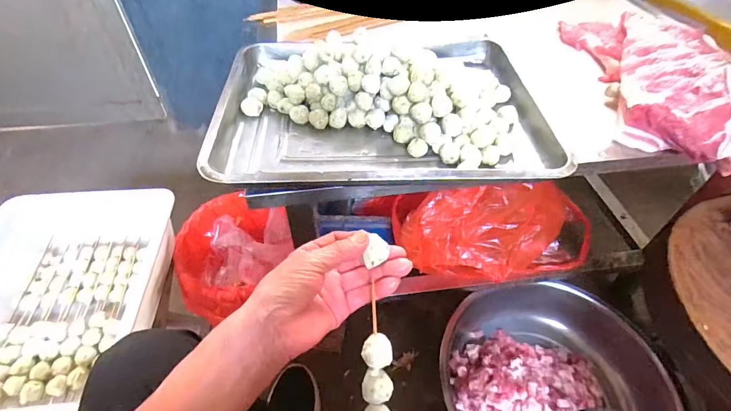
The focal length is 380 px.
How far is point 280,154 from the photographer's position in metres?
0.488

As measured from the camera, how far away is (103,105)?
4.239 feet

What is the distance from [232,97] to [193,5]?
2.325ft

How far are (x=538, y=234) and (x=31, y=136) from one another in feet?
4.882

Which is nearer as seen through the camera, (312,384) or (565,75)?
(565,75)

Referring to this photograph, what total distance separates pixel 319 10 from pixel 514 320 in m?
0.790

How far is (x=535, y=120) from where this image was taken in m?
0.501

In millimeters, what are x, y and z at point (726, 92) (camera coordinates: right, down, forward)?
(474, -149, 493)

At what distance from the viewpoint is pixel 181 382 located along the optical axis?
10.62 inches

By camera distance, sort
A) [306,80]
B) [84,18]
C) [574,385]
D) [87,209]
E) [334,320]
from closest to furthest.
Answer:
[334,320], [306,80], [87,209], [574,385], [84,18]

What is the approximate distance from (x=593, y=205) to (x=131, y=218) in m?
1.050

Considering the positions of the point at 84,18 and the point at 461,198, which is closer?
the point at 461,198

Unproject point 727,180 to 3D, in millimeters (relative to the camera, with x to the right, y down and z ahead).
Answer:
(627, -43, 652)

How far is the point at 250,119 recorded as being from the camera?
525 mm

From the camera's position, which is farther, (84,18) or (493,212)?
(84,18)

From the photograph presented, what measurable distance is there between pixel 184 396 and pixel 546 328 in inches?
31.38

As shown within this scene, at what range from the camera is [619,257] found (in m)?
0.811

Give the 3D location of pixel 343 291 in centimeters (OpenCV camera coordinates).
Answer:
(-2.1, 8.1, 35.1)

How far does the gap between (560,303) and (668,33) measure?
53.8cm

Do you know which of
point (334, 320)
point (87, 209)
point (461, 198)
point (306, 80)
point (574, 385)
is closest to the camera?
point (334, 320)

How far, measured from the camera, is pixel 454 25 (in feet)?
2.520

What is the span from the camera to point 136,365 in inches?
14.28

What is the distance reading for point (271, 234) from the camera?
0.786 meters
